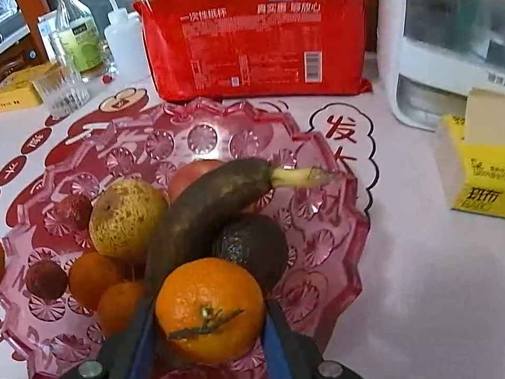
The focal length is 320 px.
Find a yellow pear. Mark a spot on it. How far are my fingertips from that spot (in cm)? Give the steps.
Where the fingertips would meet: pixel (210, 312), depth ~ 12.9 cm
Yellow pear: pixel (126, 220), depth ~ 23.4 cm
Ahead = object depth - fingertip depth = 23.4 - 12.9 = 10.5 cm
Right of the fingertips ~ -6.2 cm
Down from the fingertips ~ -3.9 cm
Total distance = sqrt(ahead**2 + right**2 + down**2) = sqrt(10.5**2 + (-6.2)**2 + (-3.9)**2) = 12.8 cm
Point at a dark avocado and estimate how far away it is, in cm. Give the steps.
Pixel: (252, 243)
Edge pixels: (227, 225), (286, 269)
Apparent size = sqrt((286 - 227)**2 + (269 - 225)**2) = 74 px
True size ~ 4.6 cm
Depth = focal length * true size / apparent size = 320 * 4.6 / 74 = 19.9 cm
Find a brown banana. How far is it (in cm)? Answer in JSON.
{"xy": [207, 209], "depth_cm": 18.8}
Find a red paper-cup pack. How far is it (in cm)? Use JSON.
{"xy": [255, 35], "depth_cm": 33.0}
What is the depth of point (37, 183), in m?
0.388
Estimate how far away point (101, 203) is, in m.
0.252
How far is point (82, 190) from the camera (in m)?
0.290
